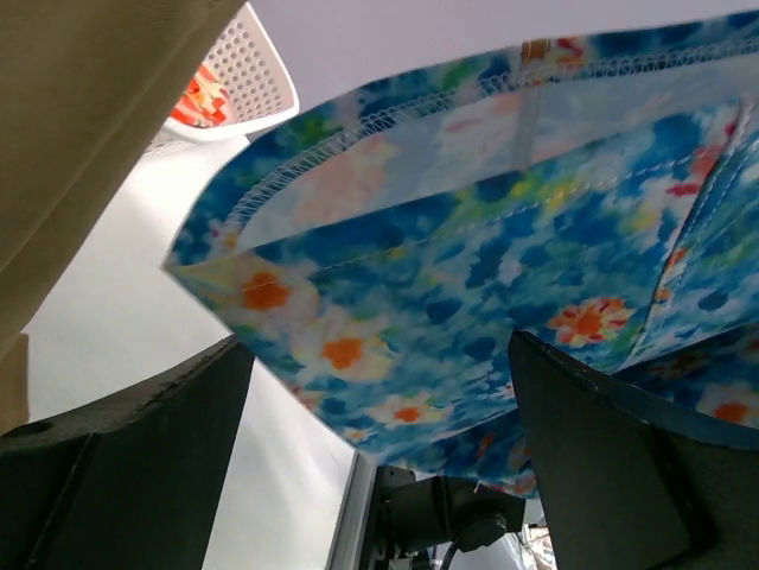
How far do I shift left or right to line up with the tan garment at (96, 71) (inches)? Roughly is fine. 3 inches left
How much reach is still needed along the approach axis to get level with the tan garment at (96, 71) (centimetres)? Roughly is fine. 3 centimetres
